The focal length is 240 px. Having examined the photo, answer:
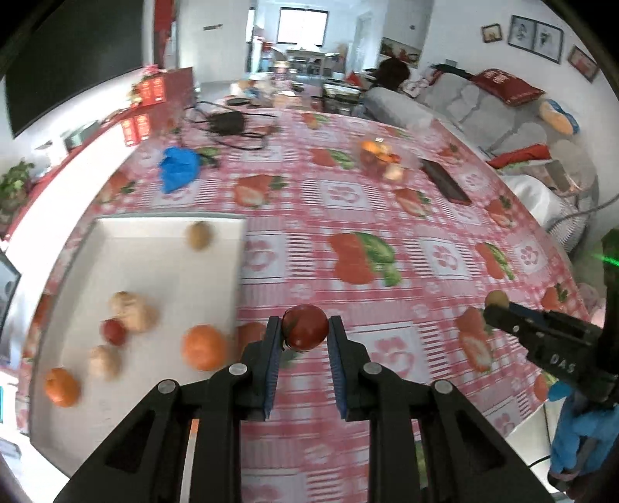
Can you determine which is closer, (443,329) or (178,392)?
(178,392)

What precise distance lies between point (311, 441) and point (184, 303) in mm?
164

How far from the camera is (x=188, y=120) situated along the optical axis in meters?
0.495

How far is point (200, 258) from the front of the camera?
23.7 cm

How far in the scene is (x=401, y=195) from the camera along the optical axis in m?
0.369

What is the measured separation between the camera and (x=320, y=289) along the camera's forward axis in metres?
0.235

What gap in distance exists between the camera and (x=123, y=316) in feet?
0.521

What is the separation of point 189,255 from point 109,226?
0.427 feet

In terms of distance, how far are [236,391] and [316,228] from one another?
0.240 metres

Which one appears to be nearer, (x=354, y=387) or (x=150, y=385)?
(x=354, y=387)

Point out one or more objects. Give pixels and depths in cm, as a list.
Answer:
- glossy round tomato [305,327]: 11.1 cm

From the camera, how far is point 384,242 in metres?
0.290

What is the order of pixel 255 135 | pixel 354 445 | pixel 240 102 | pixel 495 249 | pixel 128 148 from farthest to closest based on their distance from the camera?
pixel 128 148 > pixel 240 102 > pixel 255 135 > pixel 495 249 > pixel 354 445

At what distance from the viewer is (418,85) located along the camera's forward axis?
1.930m

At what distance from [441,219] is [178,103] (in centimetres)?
278.0

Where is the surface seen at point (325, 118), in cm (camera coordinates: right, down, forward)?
(6.3, -40.9, 57.8)

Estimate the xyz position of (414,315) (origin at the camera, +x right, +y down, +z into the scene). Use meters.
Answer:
(0.118, 0.055, 0.228)

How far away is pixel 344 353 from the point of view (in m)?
0.087
